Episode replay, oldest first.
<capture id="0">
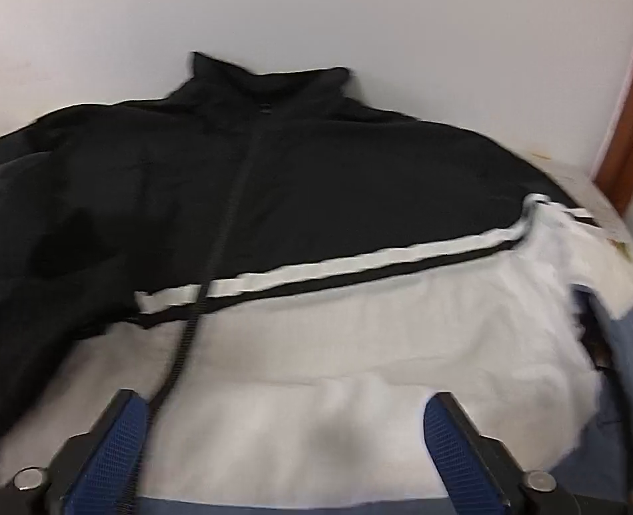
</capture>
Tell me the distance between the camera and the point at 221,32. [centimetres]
Around 44.8 centimetres.

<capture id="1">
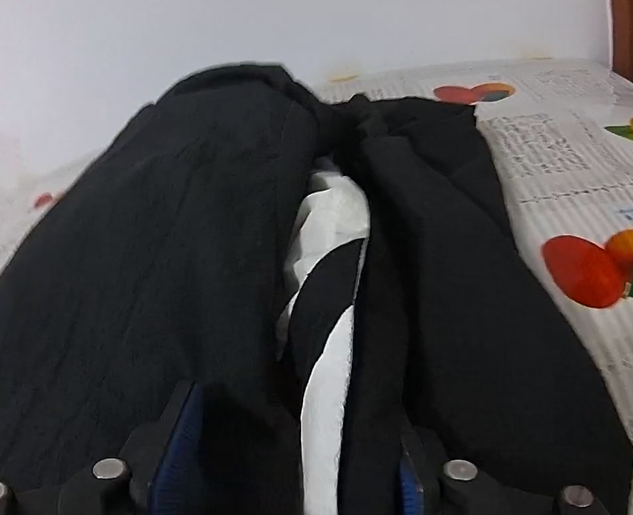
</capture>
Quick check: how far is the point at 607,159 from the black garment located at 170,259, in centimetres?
Around 31.1 centimetres.

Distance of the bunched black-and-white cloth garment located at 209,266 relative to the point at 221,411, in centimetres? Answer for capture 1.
Around 5.1 centimetres.

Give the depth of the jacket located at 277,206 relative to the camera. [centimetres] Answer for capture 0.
Around 36.6 centimetres.

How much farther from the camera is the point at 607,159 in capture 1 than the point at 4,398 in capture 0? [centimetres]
8.5 centimetres.

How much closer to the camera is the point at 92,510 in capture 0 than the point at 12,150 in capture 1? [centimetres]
39.7 centimetres.

